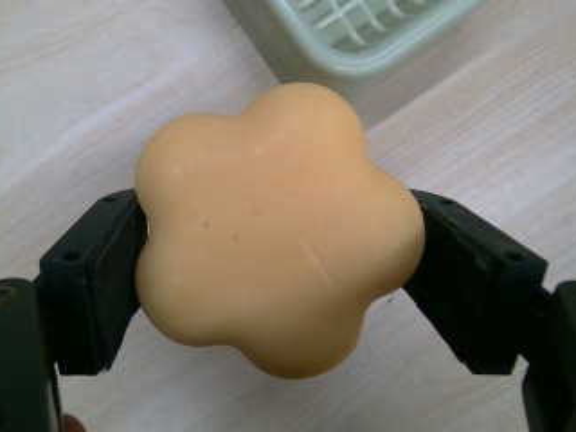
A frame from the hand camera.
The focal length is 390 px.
The flower-shaped soap @ (x=287, y=238) is how far from the camera?
It's about 7.8 cm away.

Please give distance of the flower-shaped soap @ (x=287, y=238) from the green soap dish @ (x=294, y=35).
Best guess: 7.6 cm.

Verify: width of the flower-shaped soap @ (x=287, y=238) > 2.5 cm? Return a boolean.
true

